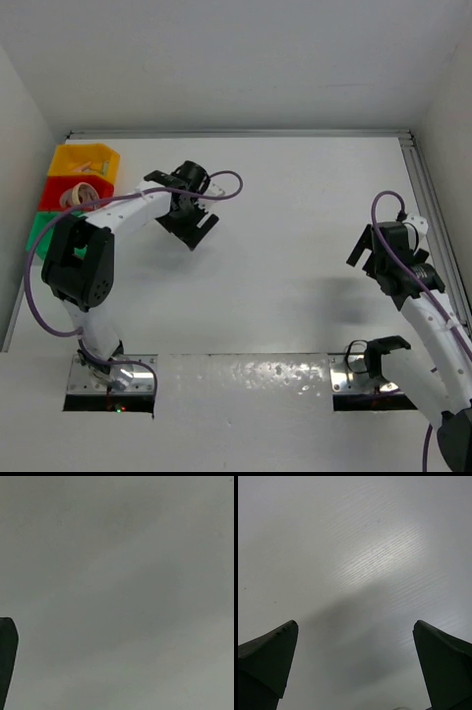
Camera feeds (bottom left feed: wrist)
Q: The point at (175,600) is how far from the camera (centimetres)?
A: 22.1 centimetres.
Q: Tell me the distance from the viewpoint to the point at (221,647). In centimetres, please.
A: 23.8 centimetres.
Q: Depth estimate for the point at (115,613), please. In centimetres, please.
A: 23.2 centimetres.
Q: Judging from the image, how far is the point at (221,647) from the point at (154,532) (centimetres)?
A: 7.9 centimetres.
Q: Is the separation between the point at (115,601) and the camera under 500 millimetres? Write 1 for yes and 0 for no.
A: 1
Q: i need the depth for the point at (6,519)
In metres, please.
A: 0.205 metres.
